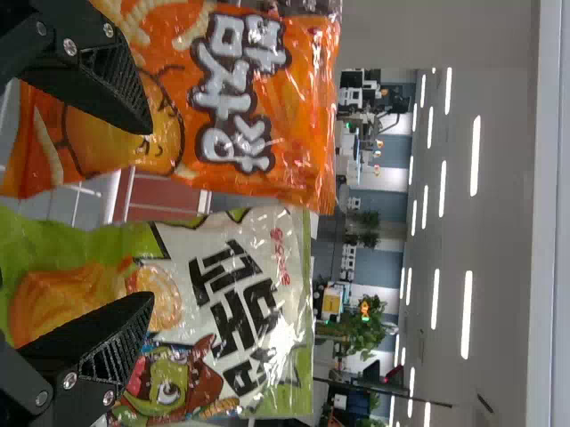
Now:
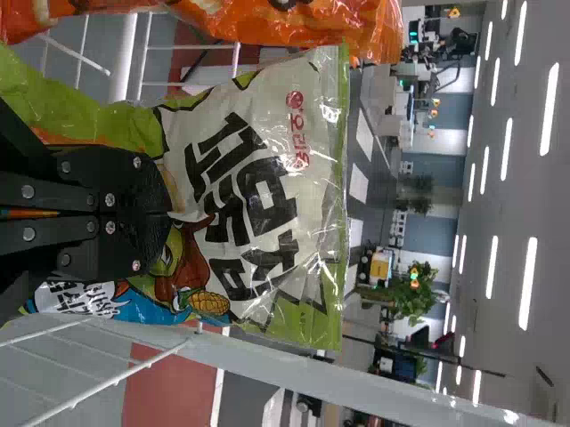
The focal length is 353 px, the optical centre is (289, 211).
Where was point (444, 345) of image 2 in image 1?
[395, 378]
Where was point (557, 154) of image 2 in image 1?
[484, 195]
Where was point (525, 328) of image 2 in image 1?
[465, 357]
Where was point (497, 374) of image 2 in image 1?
[445, 404]
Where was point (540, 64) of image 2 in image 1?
[465, 115]
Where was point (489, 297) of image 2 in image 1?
[434, 328]
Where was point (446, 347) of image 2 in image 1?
[397, 380]
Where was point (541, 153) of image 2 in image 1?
[471, 194]
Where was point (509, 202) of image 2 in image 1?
[447, 237]
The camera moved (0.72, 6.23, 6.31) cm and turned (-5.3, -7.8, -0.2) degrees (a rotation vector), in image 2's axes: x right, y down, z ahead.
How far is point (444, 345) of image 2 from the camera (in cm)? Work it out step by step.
Same point in image 1: (395, 378)
Lens distortion: small
With the camera's turn undone = (395, 378) rotated by (5.3, 7.8, 0.2) degrees = (444, 347)
Disparity in y = 347 - 345 = 2 px, too small to triangulate
Depth: about 522.3 cm
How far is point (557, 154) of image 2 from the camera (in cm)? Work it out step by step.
Same point in image 1: (484, 195)
Lens distortion: small
With the camera's turn undone = (484, 195) rotated by (5.3, 7.8, 0.2) degrees = (555, 160)
Disparity in y = 160 - 154 = 6 px, too small to triangulate
Depth: about 397.0 cm
